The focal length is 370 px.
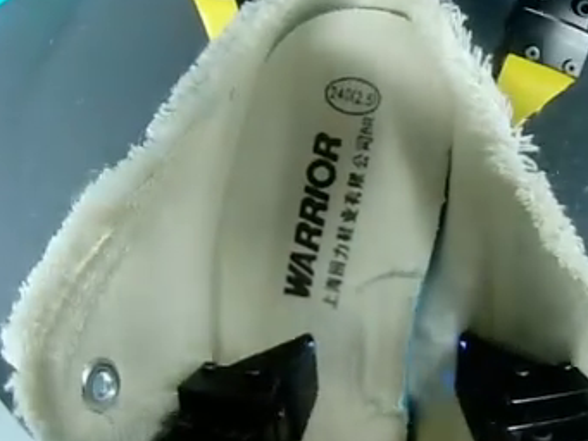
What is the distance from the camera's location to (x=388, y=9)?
3.86 inches

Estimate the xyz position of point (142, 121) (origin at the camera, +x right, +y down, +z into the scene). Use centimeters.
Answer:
(-7.1, -4.3, 15.2)

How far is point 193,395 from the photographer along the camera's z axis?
0.073m

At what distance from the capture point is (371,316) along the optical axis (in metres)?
0.110

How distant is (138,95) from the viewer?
153 mm

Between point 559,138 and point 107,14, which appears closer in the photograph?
point 559,138

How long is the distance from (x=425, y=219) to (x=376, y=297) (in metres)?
0.029

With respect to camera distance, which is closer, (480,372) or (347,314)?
(480,372)

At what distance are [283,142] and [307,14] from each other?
4.2 centimetres

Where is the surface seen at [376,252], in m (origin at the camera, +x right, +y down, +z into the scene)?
(0.025, 0.010, 0.110)

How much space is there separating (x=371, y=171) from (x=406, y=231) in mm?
21

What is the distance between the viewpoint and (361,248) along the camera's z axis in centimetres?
11.1

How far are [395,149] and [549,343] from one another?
0.235 ft

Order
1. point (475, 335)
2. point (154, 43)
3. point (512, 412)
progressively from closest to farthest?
point (512, 412)
point (475, 335)
point (154, 43)

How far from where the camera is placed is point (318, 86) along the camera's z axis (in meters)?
0.110

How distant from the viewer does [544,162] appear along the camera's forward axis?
10.9cm

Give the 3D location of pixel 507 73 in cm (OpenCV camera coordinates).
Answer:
(5.3, -3.8, 7.6)

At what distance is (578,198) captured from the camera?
106 mm

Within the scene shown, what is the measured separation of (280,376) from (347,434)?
48mm

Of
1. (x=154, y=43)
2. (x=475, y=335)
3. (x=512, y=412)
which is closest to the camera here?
(x=512, y=412)

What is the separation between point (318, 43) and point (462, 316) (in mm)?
97

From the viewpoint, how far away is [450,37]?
0.251 feet

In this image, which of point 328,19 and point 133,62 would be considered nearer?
point 328,19
